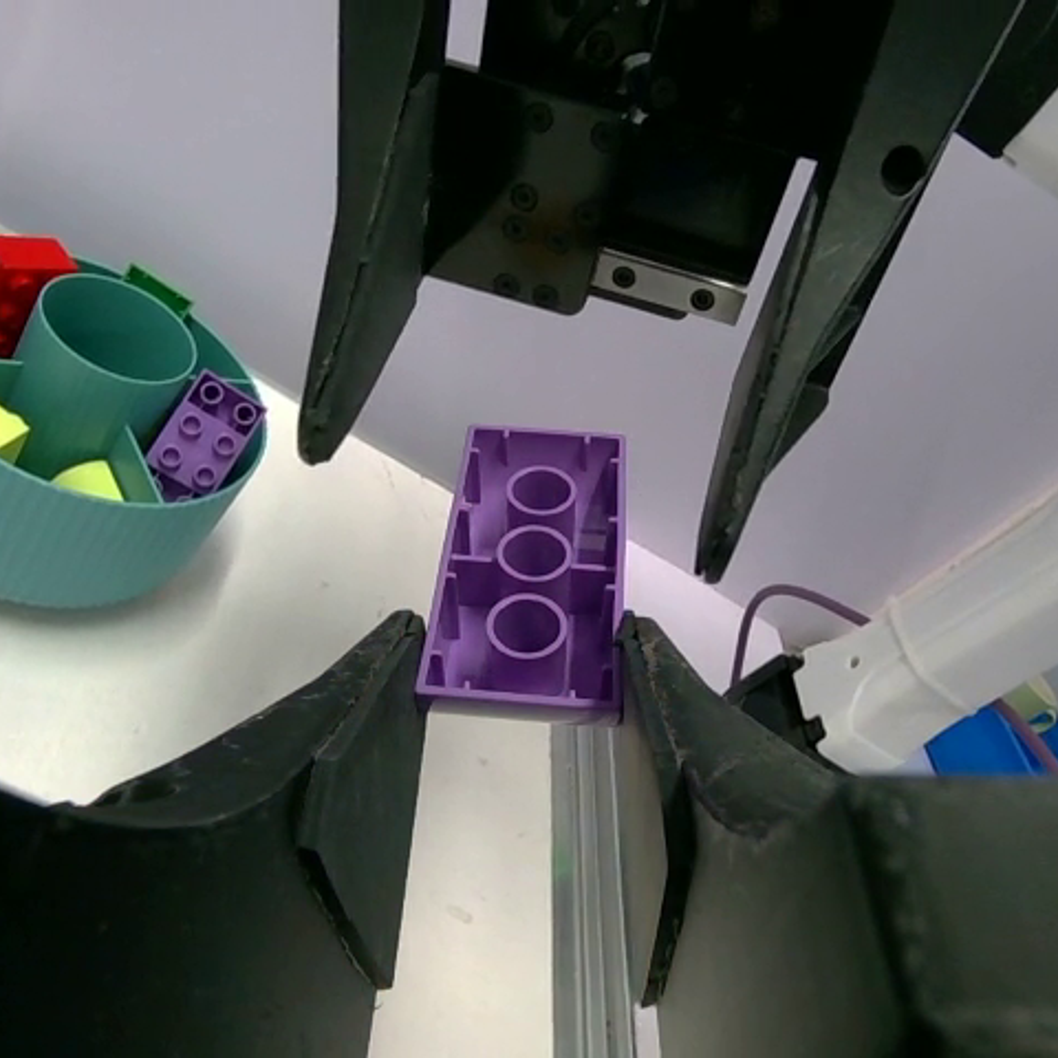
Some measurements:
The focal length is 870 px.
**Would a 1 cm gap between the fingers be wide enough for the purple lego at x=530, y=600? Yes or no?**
no

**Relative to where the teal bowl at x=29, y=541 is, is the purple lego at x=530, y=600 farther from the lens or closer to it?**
closer

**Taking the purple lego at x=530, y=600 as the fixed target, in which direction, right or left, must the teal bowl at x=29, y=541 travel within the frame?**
right

